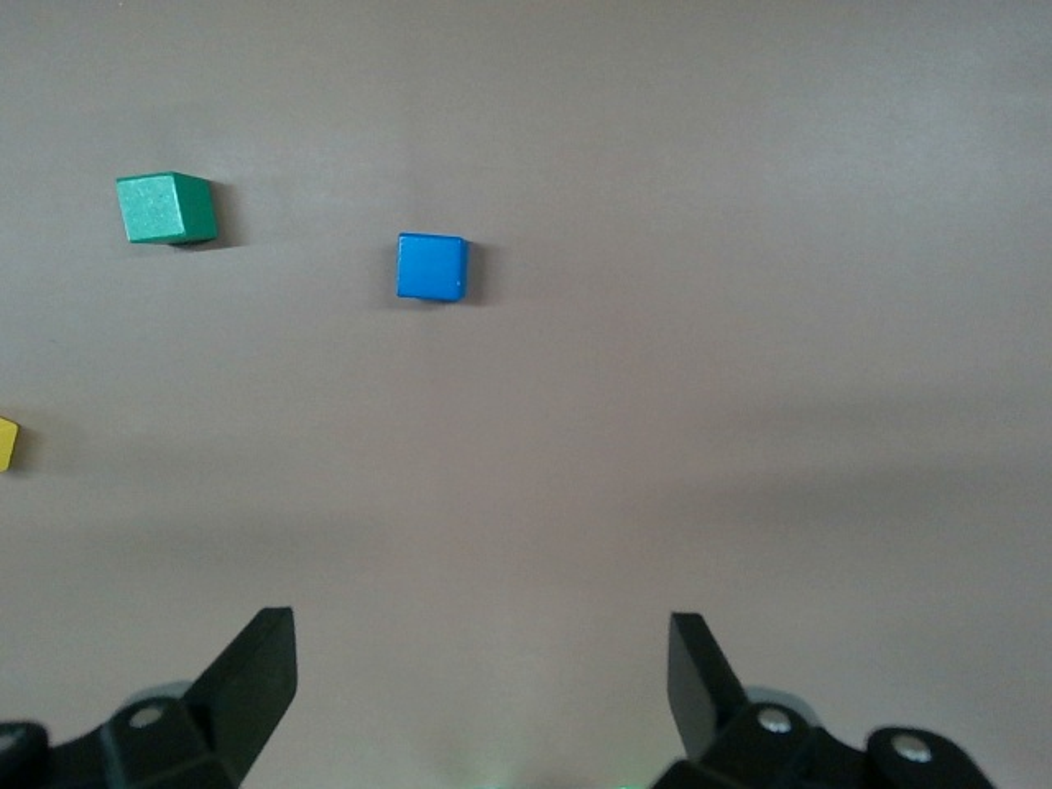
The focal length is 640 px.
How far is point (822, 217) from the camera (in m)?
0.519
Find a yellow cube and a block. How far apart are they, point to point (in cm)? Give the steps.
Yellow cube: pixel (9, 428), depth ~ 57.9 cm
Block: pixel (166, 206), depth ~ 50.2 cm
Offset in the image plane ~ 26.2 cm
Depth offset = 57.9 - 50.2 = 7.7 cm
Straight-line distance = sqrt(offset in the image plane**2 + depth offset**2) = sqrt(26.2**2 + 7.7**2) = 27.3 cm
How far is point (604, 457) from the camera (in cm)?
56.6
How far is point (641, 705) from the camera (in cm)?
61.2
